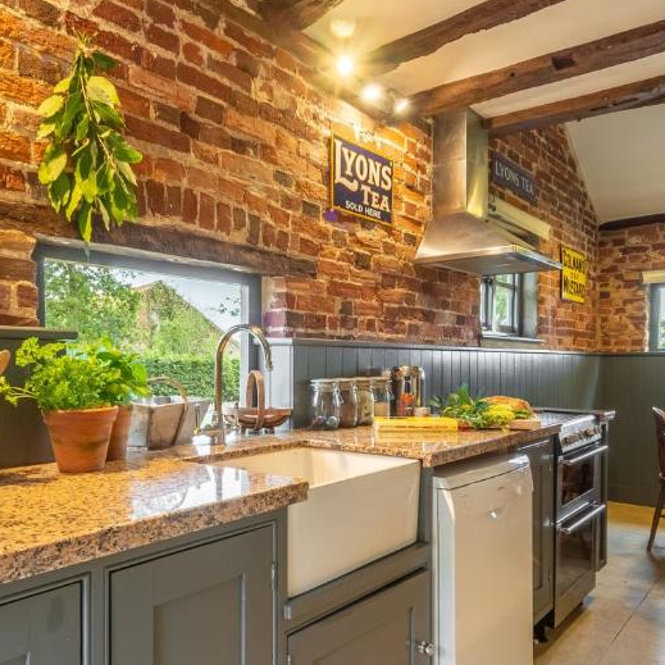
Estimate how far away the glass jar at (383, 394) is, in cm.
280.7
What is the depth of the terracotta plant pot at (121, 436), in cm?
165.7
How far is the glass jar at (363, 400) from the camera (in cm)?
264.5
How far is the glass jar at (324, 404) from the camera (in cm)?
254.1
